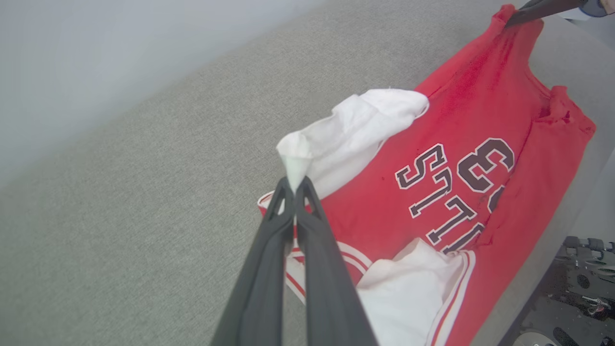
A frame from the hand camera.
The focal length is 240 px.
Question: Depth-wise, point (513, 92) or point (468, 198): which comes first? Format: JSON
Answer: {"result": "point (468, 198)"}

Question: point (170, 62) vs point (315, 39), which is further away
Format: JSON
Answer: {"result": "point (170, 62)"}

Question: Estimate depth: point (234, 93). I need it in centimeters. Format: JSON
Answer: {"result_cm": 33.5}

